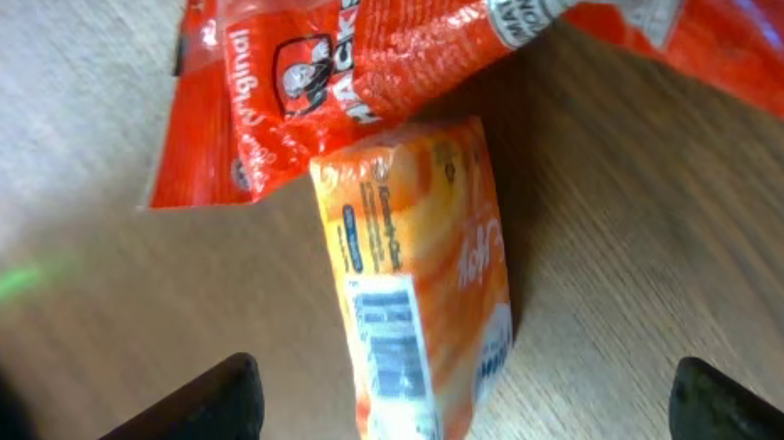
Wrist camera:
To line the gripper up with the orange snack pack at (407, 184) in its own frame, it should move 0.5 inches left and 0.9 inches up.
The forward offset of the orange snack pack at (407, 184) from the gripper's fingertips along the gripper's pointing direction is 1.2 inches.
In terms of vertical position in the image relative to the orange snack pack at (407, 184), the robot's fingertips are further down.
